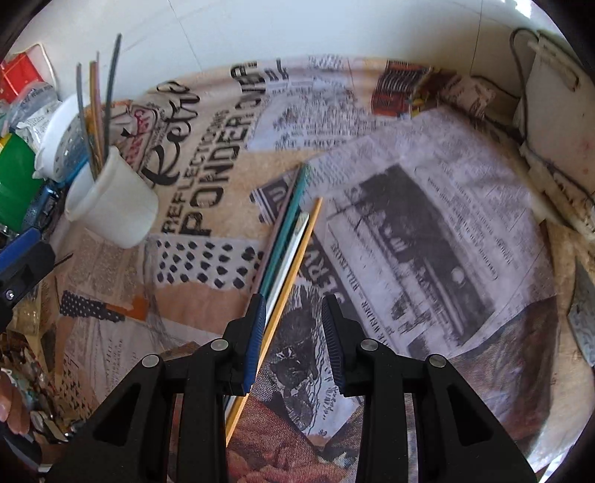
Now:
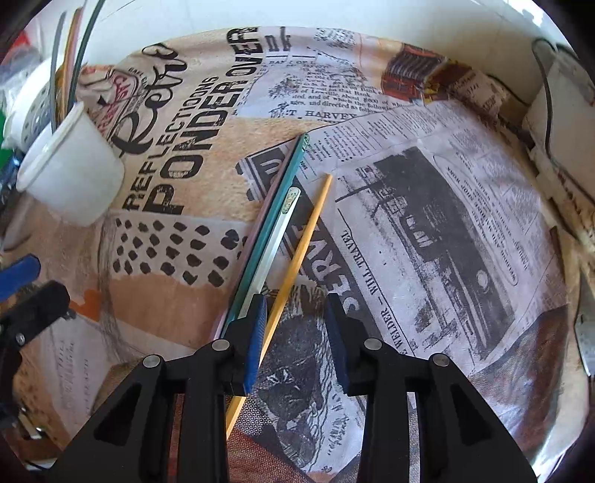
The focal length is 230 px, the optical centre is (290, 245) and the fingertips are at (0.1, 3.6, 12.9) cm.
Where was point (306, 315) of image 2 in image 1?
[304, 307]
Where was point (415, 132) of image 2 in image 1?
[399, 149]
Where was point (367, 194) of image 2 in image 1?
[352, 211]
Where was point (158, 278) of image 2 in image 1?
[194, 284]
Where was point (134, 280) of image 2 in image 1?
[175, 287]
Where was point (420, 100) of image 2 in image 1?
[407, 113]
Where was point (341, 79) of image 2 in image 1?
[334, 103]
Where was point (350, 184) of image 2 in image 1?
[338, 204]
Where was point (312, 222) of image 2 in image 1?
[306, 236]
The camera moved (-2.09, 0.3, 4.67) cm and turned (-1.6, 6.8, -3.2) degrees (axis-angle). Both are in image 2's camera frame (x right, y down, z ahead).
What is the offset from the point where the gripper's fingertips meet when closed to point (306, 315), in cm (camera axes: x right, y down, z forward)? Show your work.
In image 1: (304, 307)
Lens distortion: small
Corrected for the turn = (304, 307) rotated by (1.6, -6.8, 3.2) degrees = (273, 300)
Disparity in x = 273 - 306 = -33 px
Pixels from centre = 273 - 290 = -17 px
Depth = (focal length * move right - pixels from centre * move ahead) / disparity = (230 * (-2.09) - (-17) * 4.67) / (-33) = (-480.7 - (-79.39)) / (-33) = -401.31 / (-33) = 12.2 cm
Right of the camera: about 0.8 cm
Down from the camera: about 3.9 cm
Offset = (right, down, depth) - fingertips = (0.8, 3.9, 12.2) - (0.1, 3.6, 12.9) = (0.7, 0.3, -0.7) cm
Between the fingers? yes
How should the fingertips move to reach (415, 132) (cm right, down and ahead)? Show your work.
In image 1: (399, 149)
Lens distortion: too large to triangulate
Estimated depth: about 17.5 cm
Right of the camera: about 11.8 cm
Down from the camera: about -10.7 cm
Offset = (right, down, depth) - fingertips = (11.8, -10.7, 17.5) - (0.1, 3.6, 12.9) = (11.7, -14.3, 4.6) cm
Between the fingers? no
